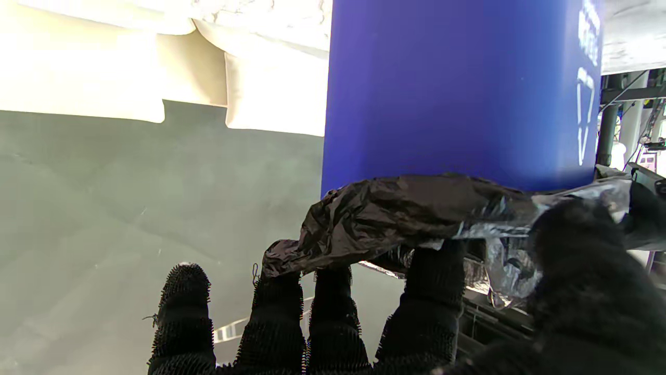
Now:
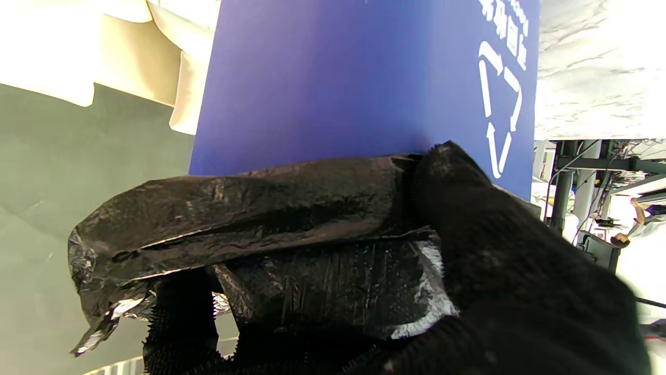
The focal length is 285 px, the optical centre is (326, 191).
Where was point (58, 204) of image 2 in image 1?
[157, 209]
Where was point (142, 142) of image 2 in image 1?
[207, 145]
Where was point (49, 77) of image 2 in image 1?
[129, 103]
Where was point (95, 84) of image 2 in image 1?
[163, 100]
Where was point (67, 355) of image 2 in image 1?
hidden
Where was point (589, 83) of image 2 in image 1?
[638, 23]
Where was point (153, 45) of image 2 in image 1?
[200, 52]
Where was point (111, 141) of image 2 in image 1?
[184, 149]
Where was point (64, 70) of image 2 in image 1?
[138, 94]
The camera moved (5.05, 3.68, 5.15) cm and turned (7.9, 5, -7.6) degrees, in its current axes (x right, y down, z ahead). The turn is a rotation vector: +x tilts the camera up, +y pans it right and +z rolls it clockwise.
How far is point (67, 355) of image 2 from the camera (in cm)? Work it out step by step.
Same point in image 1: hidden, so can't triangulate
Estimated depth ≈ 45.2 cm
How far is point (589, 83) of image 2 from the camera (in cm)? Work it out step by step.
Same point in image 1: (638, 23)
Lens distortion: too large to triangulate
Estimated depth ≈ 42.0 cm
